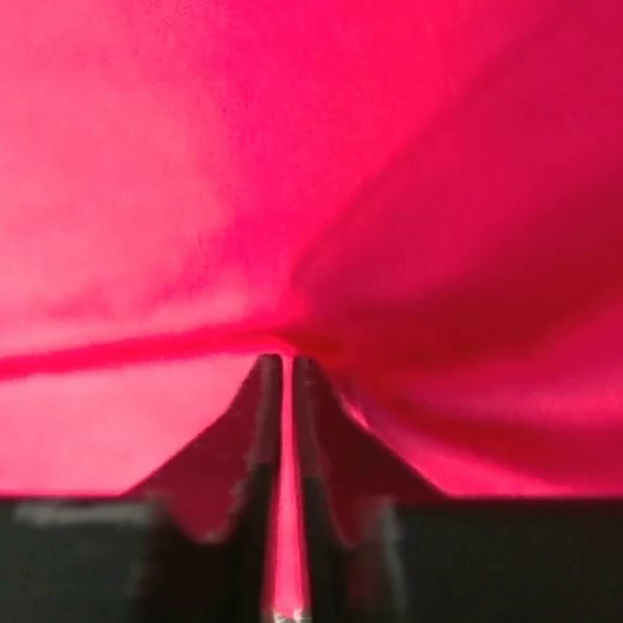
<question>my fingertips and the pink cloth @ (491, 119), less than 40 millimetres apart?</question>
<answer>no</answer>
